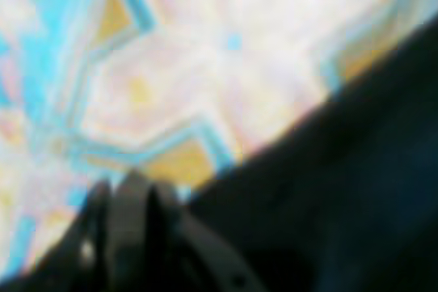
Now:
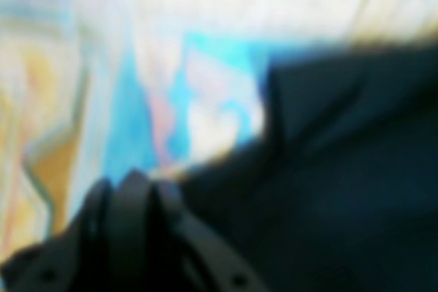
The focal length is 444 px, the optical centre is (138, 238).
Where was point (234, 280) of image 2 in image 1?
on the gripper
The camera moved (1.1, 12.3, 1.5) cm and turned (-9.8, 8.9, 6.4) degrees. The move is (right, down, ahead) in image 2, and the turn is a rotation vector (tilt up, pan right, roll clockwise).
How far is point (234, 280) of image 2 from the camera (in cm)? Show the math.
Match in image 1: it moves with the camera, so can't triangulate
Depth by eye ~ 8.2 cm
